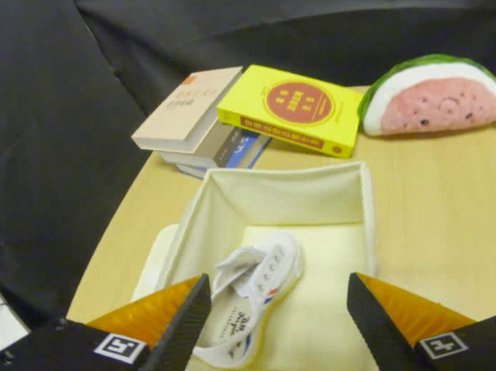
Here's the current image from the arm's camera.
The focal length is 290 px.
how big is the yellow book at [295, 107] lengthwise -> 26.9 cm.
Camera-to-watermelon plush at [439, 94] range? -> 44.0 cm.
